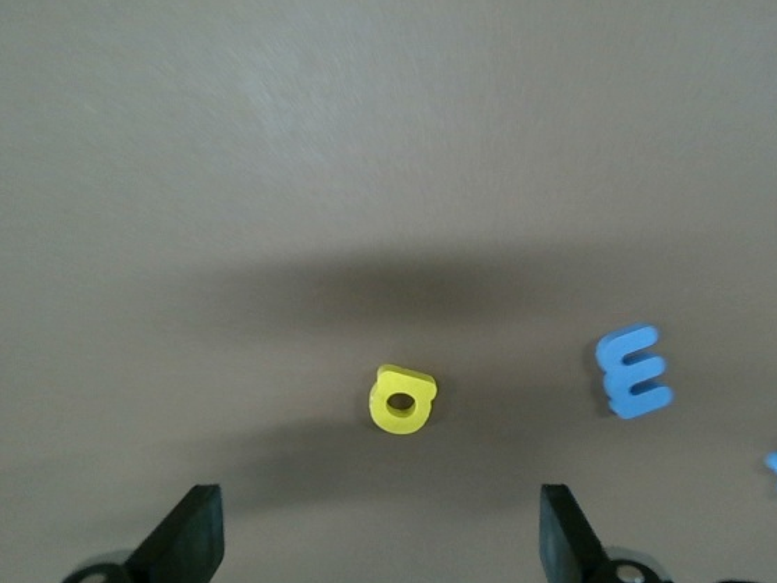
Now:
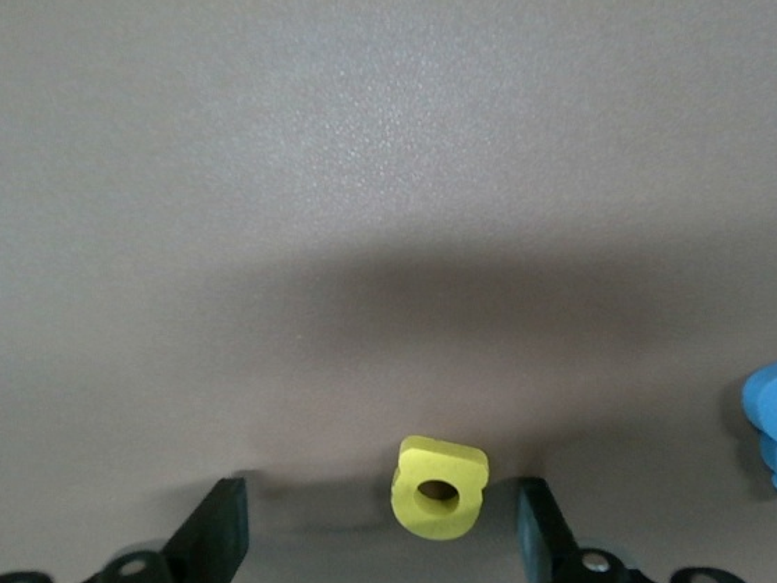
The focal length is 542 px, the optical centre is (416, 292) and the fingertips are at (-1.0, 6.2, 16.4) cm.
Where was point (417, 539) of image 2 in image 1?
[385, 433]
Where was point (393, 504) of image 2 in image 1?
[371, 408]
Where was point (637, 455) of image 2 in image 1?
[528, 386]
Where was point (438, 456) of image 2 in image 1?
[404, 376]
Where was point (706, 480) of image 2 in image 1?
[570, 403]
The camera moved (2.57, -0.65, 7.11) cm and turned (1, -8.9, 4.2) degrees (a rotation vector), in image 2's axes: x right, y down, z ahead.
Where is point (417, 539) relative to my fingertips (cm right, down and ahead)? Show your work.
Same point in image 1: (385, 433)
Lens distortion: small
Without the rotation = (385, 433) rotated by (-1, 8.9, -4.2) degrees = (480, 443)
Shift in y = 443 - 539 = -96 px
Pixels from centre = 443 - 292 = 151 px
Depth = (focal length * move down - pixels from centre * move ahead) / shift = (542 * (-0.65) - 151 * 7.11) / (-96) = (-352.3 - 1073.61) / (-96) = -1425.91 / (-96) = 14.9 cm
Right of the camera = (x - centre x) * depth / focal length = (417 - 416) * 14.9 / 542 = 0.0 cm
Down from the camera = (y - centre y) * depth / focal length = (539 - 292) * 14.9 / 542 = 6.8 cm
From the fingertips = (right, down, depth) - fingertips = (0.0, 6.8, 14.9) - (-1.0, 6.2, 16.4) = (1.0, 0.6, -1.5) cm
Between the fingers? yes
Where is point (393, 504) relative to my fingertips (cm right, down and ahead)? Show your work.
Same point in image 1: (371, 408)
Lens distortion: small
Without the rotation = (371, 408) rotated by (-1, 8.9, -4.2) degrees = (464, 418)
Shift in y = 418 - 504 = -86 px
Pixels from centre = 418 - 292 = 126 px
Depth = (focal length * move down - pixels from centre * move ahead) / shift = (542 * (-0.65) - 126 * 7.11) / (-86) = (-352.3 - 895.86) / (-86) = -1248.16 / (-86) = 14.5 cm
Right of the camera = (x - centre x) * depth / focal length = (393 - 416) * 14.5 / 542 = -0.6 cm
Down from the camera = (y - centre y) * depth / focal length = (504 - 292) * 14.5 / 542 = 5.7 cm
From the fingertips = (right, down, depth) - fingertips = (-0.6, 5.7, 14.5) - (-1.0, 6.2, 16.4) = (0.4, -0.5, -1.9) cm
Between the fingers? yes
